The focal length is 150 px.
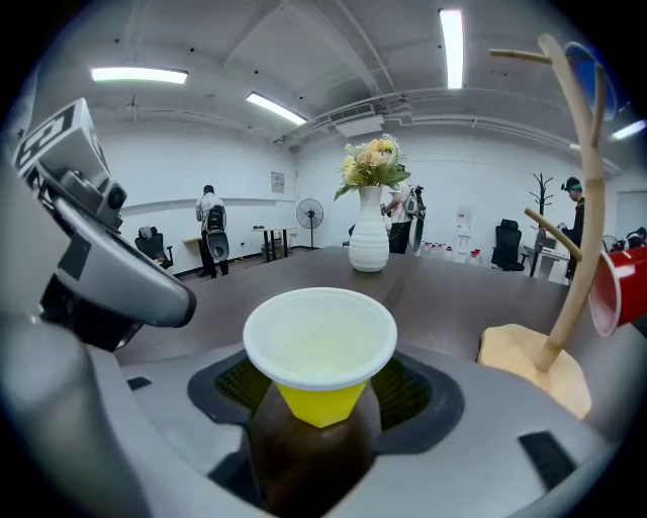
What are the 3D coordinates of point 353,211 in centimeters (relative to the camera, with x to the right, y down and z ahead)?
(68.8, -120.1, 326.4)

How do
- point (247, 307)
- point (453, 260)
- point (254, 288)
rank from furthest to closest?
point (453, 260) → point (254, 288) → point (247, 307)

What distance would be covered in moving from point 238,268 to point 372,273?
9.988ft

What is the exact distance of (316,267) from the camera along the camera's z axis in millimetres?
394

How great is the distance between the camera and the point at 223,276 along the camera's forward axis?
13.32 inches

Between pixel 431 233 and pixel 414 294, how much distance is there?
2965 mm

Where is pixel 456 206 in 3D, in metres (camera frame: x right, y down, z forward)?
(2.359, -1.038, 2.080)

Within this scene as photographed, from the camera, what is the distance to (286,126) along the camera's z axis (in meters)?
2.676

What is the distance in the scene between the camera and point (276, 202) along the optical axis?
3719 mm

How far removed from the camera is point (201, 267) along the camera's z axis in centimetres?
254.3

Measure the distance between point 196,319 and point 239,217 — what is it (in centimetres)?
351.6

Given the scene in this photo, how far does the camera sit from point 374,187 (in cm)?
29.9

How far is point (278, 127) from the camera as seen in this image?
2692mm

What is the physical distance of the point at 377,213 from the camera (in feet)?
1.065

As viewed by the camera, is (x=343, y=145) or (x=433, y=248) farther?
(x=343, y=145)

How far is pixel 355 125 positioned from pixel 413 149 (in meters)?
1.196

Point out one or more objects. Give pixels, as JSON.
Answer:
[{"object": "cup", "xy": [319, 353]}]

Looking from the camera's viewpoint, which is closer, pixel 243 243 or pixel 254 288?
pixel 254 288
